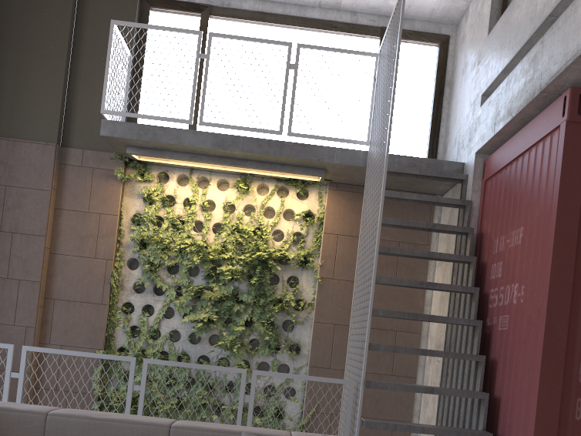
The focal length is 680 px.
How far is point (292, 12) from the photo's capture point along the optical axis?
8.27 m

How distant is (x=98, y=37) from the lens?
8.05 metres

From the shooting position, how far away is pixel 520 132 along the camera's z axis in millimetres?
5657

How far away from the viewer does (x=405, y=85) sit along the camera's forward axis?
8.18 m

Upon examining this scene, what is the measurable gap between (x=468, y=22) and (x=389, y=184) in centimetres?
195

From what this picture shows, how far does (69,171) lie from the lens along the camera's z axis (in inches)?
306

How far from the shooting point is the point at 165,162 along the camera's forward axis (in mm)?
7598

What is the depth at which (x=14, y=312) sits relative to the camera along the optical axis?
24.1 feet

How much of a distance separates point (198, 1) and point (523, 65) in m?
4.16

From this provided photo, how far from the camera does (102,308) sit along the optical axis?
7505mm

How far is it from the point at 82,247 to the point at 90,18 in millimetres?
2567

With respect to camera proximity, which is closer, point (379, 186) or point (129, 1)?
point (379, 186)

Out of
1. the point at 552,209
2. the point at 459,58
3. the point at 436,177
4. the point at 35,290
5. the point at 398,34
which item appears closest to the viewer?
the point at 552,209

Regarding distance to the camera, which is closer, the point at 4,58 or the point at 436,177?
the point at 436,177

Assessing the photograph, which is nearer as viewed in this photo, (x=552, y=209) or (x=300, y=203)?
(x=552, y=209)

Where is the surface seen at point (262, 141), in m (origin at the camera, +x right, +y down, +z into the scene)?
(-0.28, -0.75, 6.97)

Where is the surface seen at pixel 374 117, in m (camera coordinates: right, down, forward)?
(0.82, -0.96, 6.80)

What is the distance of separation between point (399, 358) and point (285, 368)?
4.39 ft

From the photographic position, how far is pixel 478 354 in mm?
5545

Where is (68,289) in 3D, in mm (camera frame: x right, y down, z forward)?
(-2469, 793, 7535)

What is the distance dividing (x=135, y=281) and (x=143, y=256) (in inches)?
11.7

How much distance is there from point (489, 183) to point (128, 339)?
4219mm

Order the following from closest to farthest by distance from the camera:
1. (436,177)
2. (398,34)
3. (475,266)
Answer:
1. (398,34)
2. (475,266)
3. (436,177)
